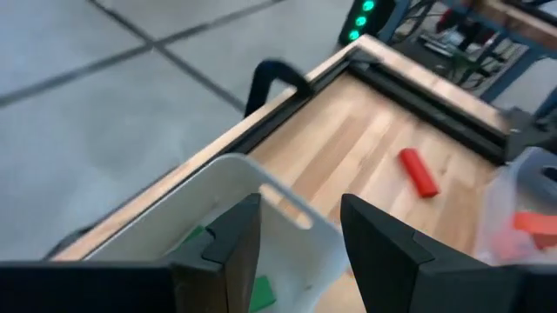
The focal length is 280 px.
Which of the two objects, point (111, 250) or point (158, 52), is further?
point (158, 52)

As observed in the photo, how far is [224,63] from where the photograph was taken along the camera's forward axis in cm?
178.3

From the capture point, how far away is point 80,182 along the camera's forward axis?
1108 mm

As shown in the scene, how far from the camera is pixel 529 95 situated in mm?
1943

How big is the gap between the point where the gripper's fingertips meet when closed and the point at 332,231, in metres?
0.13

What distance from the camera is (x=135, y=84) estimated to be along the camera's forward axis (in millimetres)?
1492

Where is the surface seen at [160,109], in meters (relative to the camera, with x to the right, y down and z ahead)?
(-0.609, -0.255, 1.429)

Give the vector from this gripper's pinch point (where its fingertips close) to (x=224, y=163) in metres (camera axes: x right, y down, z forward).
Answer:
(-0.059, -0.015, 0.137)

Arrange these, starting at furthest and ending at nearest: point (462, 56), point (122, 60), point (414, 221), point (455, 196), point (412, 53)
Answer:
point (462, 56), point (412, 53), point (122, 60), point (455, 196), point (414, 221)

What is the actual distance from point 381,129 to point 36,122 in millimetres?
1459

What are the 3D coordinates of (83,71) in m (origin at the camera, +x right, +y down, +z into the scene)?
(-1.032, -0.458, 1.460)

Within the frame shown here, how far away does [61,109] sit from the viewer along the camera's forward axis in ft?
4.25

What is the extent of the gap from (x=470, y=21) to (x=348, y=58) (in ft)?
8.23

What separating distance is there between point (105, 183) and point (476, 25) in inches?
113.11

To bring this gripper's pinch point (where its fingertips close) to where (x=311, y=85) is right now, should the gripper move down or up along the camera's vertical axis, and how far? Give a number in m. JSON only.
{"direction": "up", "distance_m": 0.128}

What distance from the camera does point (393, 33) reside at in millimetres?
1419

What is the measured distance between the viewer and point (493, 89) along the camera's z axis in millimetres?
1229

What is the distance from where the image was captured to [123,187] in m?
1.13

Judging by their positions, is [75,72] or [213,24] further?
[213,24]

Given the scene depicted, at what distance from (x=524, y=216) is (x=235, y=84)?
153.9 cm

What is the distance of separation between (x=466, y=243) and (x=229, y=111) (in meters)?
1.33

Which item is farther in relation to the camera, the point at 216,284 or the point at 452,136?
the point at 452,136

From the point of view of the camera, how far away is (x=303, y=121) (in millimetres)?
418

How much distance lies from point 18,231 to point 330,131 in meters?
1.15

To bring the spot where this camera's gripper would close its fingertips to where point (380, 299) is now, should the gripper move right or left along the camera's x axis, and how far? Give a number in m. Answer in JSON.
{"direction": "right", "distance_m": 0.017}

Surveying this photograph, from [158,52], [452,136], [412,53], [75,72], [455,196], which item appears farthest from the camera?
[412,53]

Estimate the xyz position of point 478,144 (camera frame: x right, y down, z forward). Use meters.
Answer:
(0.331, -0.024, 0.467)
